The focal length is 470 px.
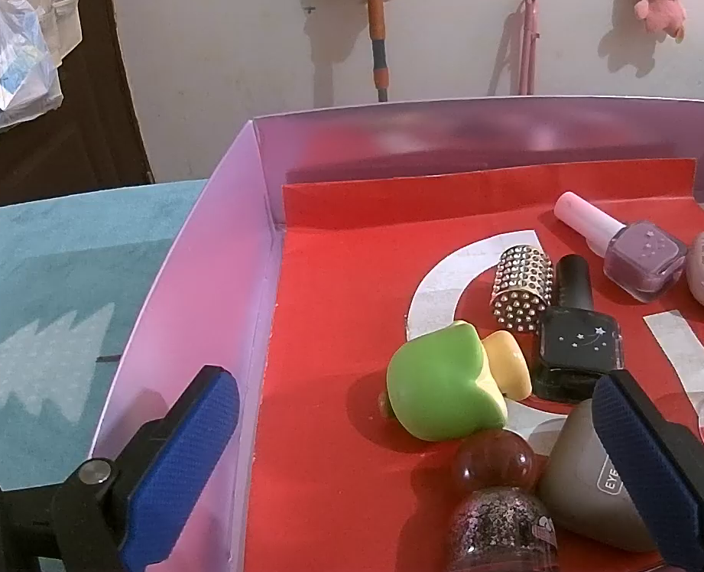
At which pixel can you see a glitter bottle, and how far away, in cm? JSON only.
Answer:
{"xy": [501, 536], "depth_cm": 10.3}

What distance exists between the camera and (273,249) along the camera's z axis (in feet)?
0.822

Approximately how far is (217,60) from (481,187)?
1.077 m

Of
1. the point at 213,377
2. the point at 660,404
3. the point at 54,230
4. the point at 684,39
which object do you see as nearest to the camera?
the point at 213,377

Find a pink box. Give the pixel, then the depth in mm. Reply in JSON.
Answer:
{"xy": [188, 306], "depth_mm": 155}

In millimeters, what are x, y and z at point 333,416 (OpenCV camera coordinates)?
(-8, 49, 174)

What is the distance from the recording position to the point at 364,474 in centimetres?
15.4

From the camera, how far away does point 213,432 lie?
4.02 inches

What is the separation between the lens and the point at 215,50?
3.503 ft

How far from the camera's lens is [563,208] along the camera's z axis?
233 mm

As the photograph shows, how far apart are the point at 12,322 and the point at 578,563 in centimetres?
30.6

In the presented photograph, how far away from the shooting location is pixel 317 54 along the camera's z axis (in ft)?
3.529

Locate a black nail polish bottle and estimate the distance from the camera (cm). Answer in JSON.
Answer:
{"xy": [578, 345], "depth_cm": 15.8}

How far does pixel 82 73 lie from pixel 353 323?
3.544 feet

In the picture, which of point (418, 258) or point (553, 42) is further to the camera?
point (553, 42)

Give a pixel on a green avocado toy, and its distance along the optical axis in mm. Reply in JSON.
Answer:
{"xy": [448, 398], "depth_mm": 142}

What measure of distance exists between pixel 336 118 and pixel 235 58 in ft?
3.359

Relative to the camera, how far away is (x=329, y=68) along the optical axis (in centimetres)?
109.8

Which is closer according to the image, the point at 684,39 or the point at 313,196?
the point at 313,196

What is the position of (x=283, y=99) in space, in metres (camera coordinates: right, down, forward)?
(-0.189, -0.481, 1.156)

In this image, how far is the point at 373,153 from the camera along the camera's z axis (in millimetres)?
245

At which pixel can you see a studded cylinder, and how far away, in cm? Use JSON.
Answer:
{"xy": [520, 283], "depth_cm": 18.5}

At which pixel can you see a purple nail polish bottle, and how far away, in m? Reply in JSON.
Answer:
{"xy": [635, 260], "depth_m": 0.192}
